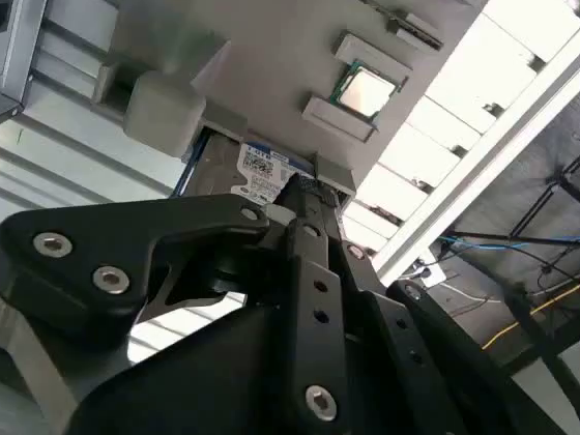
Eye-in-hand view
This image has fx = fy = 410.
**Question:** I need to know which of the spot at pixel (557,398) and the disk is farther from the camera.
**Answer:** The spot at pixel (557,398).

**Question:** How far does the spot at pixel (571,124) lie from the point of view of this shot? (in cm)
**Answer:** The depth is 118.3 cm.

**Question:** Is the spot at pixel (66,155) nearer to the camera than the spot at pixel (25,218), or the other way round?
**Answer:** It's the spot at pixel (25,218).

